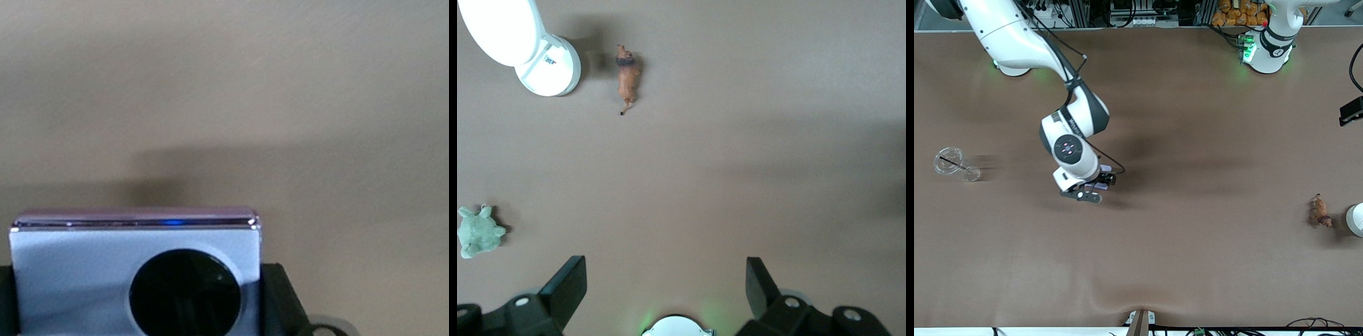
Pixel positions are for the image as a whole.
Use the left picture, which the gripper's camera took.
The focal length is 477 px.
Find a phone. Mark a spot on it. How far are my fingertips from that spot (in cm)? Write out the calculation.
Where the fingertips would meet: pixel (138, 278), depth: about 16.4 cm
Phone: pixel (135, 296), depth: about 13.3 cm
Ahead = object depth - fingertip depth = 13.3 - 16.4 = -3.1 cm
Right of the fingertips: about 0.1 cm
Down from the fingertips: about -0.6 cm
Straight-line distance = sqrt(ahead^2 + right^2 + down^2) = sqrt((-3.1)^2 + 0.1^2 + (-0.6)^2) = 3.2 cm
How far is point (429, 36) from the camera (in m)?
0.185
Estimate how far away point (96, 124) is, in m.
0.196
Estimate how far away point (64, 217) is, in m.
0.137
